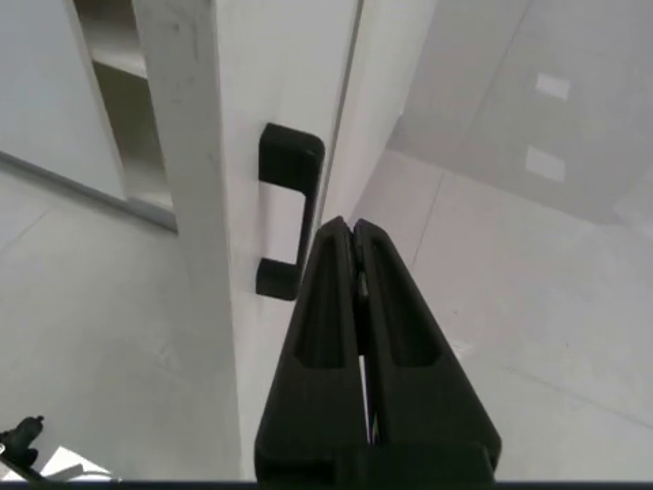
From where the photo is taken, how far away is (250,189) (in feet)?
0.49

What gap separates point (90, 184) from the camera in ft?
2.91

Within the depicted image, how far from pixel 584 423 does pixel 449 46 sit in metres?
0.84

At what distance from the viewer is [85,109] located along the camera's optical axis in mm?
720

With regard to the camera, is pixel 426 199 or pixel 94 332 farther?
pixel 426 199

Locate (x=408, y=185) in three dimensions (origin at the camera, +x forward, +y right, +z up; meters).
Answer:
(1.155, 0.216, 0.155)

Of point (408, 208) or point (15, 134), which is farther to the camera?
point (408, 208)

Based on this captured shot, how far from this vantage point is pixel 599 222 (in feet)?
3.75

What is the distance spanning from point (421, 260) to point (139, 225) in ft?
2.09

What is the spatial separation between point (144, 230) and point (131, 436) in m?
0.43

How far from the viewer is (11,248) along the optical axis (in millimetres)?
886

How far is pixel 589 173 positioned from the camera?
43.92 inches

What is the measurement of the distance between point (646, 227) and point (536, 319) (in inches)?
18.95

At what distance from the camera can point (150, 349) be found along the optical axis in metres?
0.80

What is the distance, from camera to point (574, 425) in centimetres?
82.3

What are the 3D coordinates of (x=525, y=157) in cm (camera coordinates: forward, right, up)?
(114.4, 52.1, 22.9)
